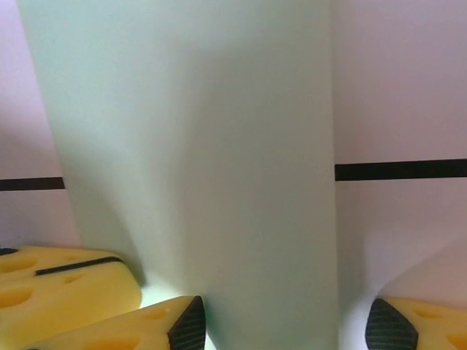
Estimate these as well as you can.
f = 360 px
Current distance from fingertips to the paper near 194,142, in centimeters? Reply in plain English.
The paper near 194,142 is located 5.1 cm from the end effector's fingertips.
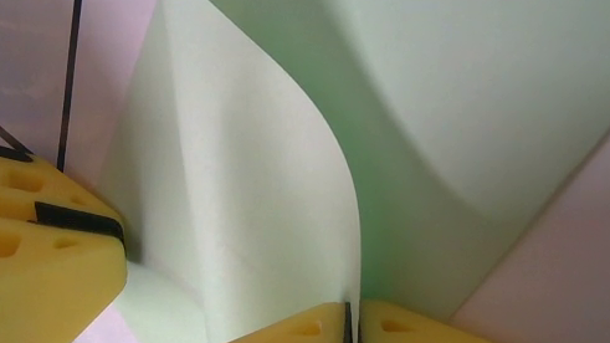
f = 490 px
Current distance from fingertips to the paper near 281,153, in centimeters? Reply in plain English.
The paper near 281,153 is located 3.7 cm from the end effector's fingertips.
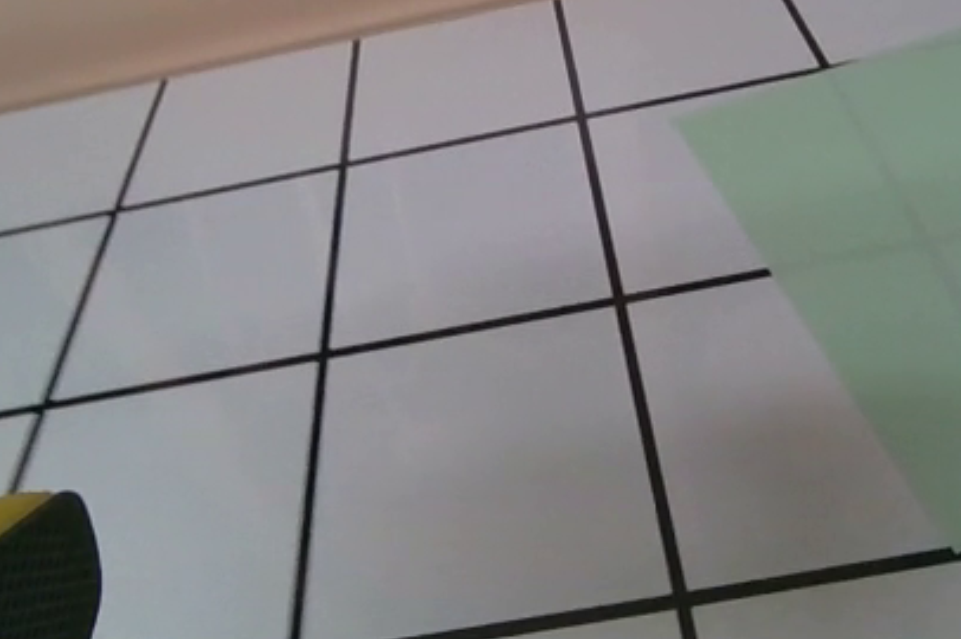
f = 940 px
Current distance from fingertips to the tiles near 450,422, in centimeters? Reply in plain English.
The tiles near 450,422 is located 19.4 cm from the end effector's fingertips.
